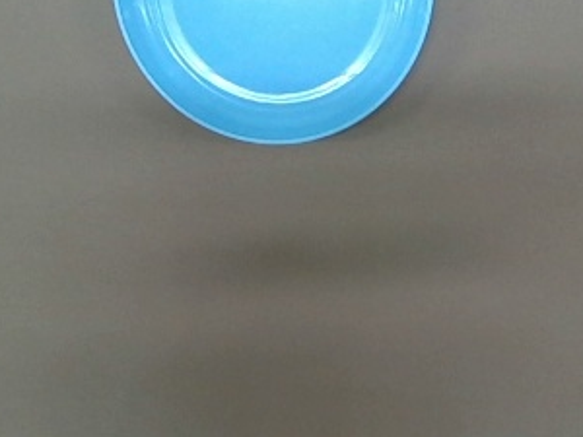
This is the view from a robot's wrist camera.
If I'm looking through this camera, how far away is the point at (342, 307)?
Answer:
55.5 centimetres.
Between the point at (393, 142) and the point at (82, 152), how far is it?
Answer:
21.4 centimetres.
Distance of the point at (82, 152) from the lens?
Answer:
53.0 centimetres.
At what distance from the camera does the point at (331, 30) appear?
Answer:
48.8 centimetres.
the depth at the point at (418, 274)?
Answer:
54.3 centimetres.
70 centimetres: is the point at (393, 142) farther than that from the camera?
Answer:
Nope.
